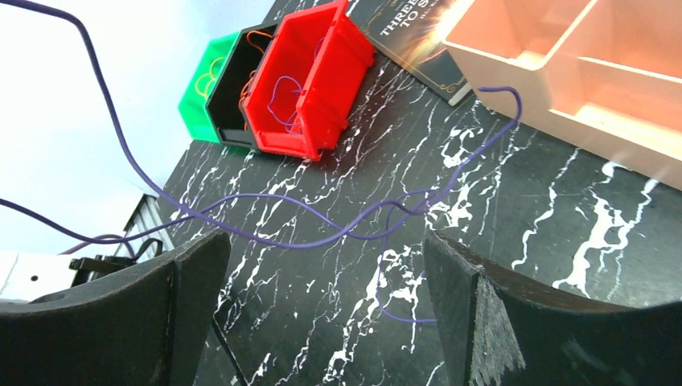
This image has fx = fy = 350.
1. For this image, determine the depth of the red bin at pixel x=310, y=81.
Looks like 37.5 cm.
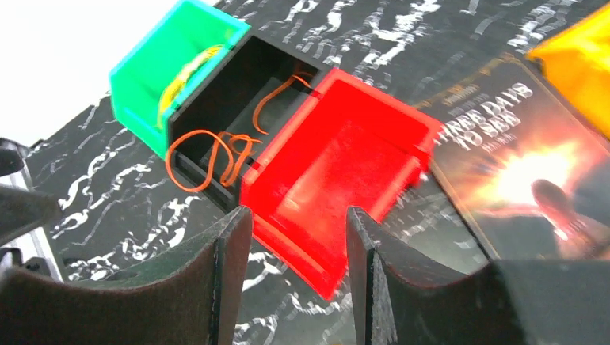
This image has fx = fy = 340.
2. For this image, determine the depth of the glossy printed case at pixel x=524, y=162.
Looks like 32.4 cm.
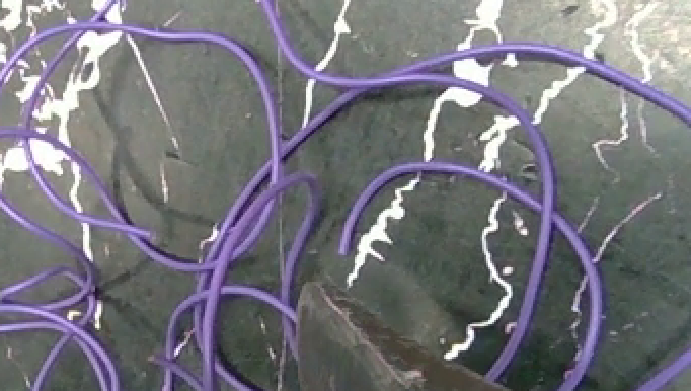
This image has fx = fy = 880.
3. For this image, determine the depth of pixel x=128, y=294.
Looks like 21.0 cm.
